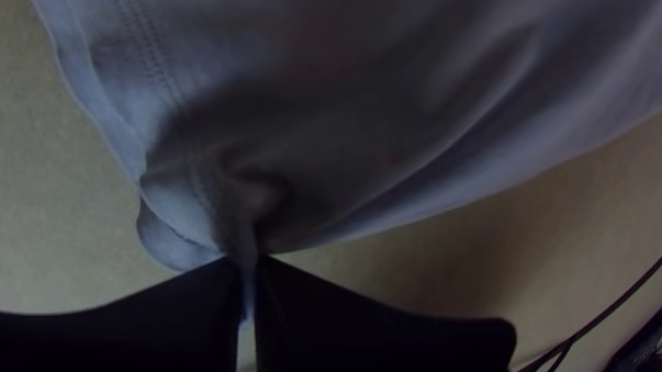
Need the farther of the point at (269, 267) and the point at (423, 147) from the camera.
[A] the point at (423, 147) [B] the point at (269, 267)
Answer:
[A] the point at (423, 147)
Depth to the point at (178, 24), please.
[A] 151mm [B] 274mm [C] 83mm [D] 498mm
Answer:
[C] 83mm
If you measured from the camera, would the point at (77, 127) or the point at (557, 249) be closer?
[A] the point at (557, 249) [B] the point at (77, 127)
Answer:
[B] the point at (77, 127)
